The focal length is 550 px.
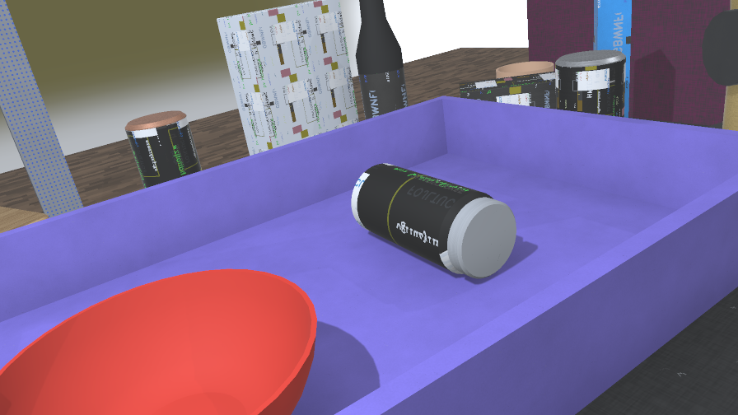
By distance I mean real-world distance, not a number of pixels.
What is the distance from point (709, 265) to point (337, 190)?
0.391 m

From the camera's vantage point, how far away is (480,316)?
379 mm

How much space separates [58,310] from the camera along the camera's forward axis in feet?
1.576

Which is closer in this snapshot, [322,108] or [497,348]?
[497,348]

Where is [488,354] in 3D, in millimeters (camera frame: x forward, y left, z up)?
(238, -52, -63)

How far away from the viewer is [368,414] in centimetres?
21.0

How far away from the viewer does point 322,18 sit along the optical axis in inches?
27.51

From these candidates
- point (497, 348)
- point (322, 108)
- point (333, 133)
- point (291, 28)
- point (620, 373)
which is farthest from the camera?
point (322, 108)

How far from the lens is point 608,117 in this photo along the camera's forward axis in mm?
514

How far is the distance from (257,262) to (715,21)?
0.479 metres

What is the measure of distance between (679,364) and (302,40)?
0.538 metres

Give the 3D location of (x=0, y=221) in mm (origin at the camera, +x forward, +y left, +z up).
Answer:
(1528, 1021, -40)

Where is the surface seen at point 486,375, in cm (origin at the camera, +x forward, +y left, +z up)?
(24.0, -5.1, -7.3)

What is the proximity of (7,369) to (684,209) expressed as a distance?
390 millimetres

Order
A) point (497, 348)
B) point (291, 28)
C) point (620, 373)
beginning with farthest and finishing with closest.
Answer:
point (291, 28), point (620, 373), point (497, 348)

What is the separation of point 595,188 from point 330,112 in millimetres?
350

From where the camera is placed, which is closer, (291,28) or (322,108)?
(291,28)

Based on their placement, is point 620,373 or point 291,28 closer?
point 620,373

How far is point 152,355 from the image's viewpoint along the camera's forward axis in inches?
14.00

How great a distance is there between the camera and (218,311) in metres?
0.365

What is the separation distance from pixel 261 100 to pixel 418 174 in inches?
10.61

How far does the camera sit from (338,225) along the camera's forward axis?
55.9cm

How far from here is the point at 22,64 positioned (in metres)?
1.607
